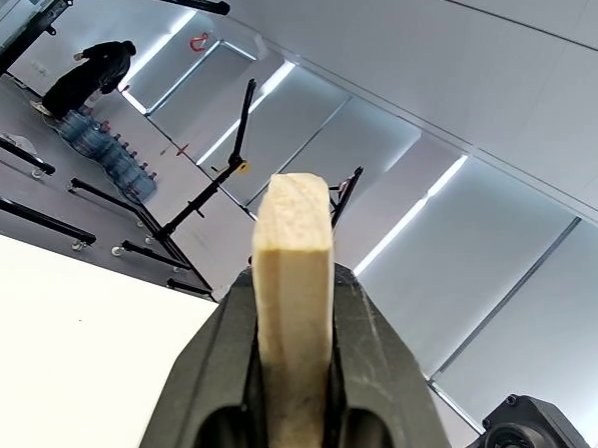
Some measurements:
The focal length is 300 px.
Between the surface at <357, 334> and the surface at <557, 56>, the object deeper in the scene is the surface at <557, 56>.
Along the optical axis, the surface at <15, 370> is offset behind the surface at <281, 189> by 6.7 inches.
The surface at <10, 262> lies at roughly 13.2 inches from the camera.
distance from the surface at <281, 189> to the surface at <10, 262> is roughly 16.3 inches
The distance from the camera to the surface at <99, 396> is 11.0 inches.
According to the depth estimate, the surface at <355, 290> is 2.9 inches from the camera.
